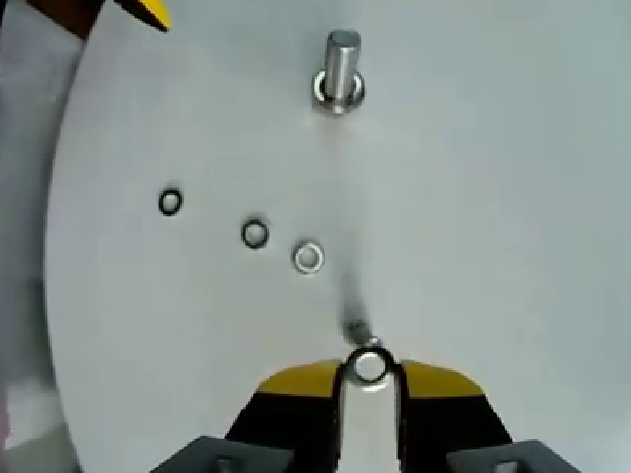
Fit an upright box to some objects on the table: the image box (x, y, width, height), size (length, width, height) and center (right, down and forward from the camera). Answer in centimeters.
1. metal cylinder peg: [312, 29, 53, 87], [3.5, 2.9, 6.5], [1.3, -9.7, 19.3] cm

